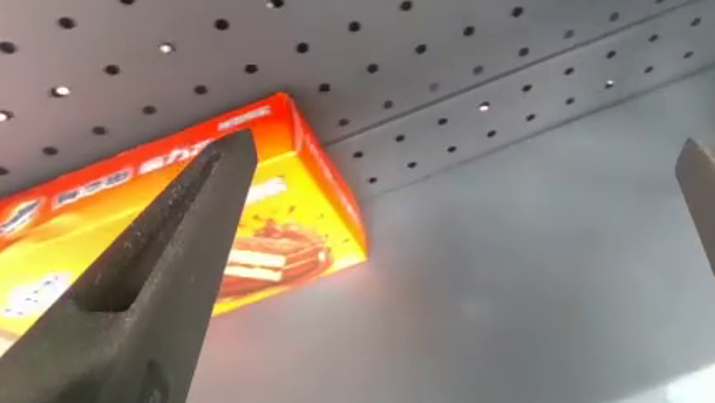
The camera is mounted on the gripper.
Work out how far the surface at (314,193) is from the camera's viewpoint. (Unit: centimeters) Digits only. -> 24.8
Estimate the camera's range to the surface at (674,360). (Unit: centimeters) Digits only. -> 22.7
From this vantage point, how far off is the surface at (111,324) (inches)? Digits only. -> 3.2
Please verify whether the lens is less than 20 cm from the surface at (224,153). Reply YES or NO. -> YES
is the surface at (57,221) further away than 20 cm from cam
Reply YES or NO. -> YES
